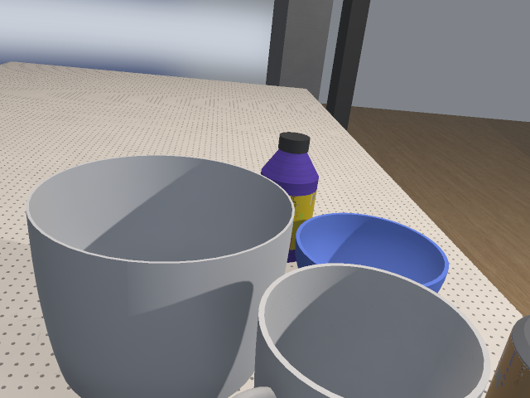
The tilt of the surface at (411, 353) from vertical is 4 degrees.
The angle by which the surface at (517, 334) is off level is 45 degrees.
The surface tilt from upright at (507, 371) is 0 degrees.
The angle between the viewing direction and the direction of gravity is 67 degrees.
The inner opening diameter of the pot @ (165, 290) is 164 millimetres.
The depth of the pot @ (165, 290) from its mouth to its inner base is 110 millimetres.
